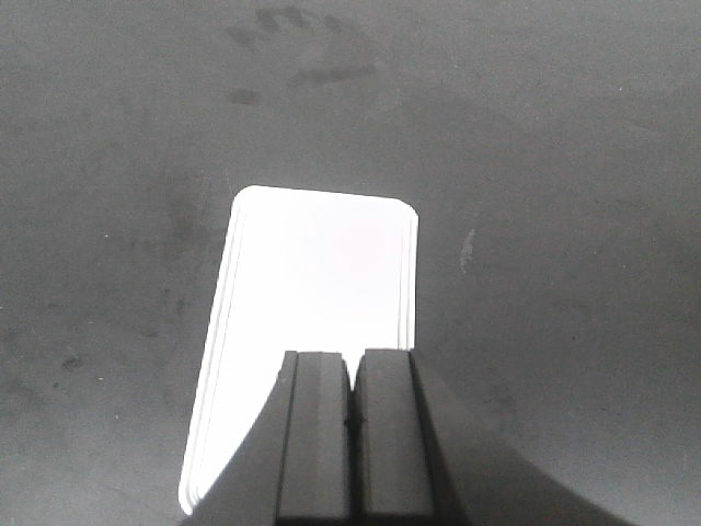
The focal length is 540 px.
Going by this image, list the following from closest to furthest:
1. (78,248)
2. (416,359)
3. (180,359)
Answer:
(416,359) < (180,359) < (78,248)

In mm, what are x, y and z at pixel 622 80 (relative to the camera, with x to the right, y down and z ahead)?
(259, -157, 520)

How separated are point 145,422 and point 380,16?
41.9 cm

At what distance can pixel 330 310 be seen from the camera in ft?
1.310

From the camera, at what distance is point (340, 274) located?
0.412 m

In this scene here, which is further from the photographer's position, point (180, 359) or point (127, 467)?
point (180, 359)

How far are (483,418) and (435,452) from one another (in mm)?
325

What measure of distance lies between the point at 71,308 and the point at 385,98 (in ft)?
1.020

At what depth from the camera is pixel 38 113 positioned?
467 millimetres

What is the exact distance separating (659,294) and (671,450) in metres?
0.117

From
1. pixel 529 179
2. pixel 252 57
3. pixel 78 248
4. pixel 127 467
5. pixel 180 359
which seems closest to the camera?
pixel 127 467

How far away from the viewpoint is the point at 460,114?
19.34 inches

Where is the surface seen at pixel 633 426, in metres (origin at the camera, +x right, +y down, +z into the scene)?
(0.198, 0.127, 0.383)

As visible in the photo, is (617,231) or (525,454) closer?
(525,454)

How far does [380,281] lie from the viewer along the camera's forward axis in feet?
1.348

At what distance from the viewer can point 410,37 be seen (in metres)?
0.528

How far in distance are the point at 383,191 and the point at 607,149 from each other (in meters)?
0.206

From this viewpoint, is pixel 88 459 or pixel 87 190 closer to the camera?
pixel 88 459

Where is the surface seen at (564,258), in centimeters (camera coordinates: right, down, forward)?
(17.1, 1.0, 43.5)

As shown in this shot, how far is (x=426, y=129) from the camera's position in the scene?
1.578 feet

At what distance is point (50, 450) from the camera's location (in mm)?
356

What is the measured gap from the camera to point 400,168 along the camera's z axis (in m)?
0.462

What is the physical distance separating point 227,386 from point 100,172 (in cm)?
21.0
